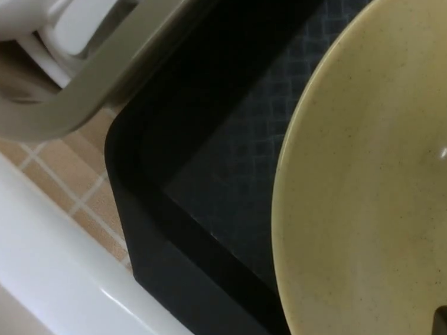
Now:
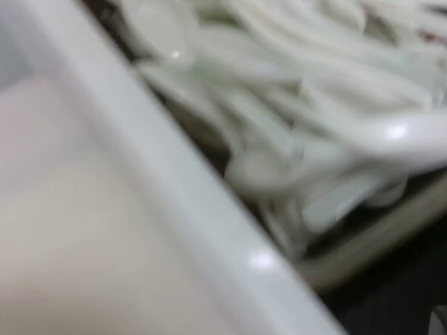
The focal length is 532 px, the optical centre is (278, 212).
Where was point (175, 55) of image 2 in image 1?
out of view
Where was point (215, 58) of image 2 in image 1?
out of view
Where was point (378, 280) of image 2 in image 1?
[215, 116]
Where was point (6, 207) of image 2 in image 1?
out of view
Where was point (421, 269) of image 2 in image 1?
[266, 90]
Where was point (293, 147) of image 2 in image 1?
out of view
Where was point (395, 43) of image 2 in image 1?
out of view
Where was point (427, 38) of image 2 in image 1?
out of view
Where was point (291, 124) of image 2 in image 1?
out of view
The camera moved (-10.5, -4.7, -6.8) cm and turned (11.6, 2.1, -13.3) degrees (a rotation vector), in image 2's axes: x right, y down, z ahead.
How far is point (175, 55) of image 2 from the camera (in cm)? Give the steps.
Same point in image 1: out of view, so can't triangulate
Depth by eye: about 31.9 cm
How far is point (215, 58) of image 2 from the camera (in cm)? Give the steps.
Same point in image 1: out of view, so can't triangulate
Depth by eye: about 31.4 cm
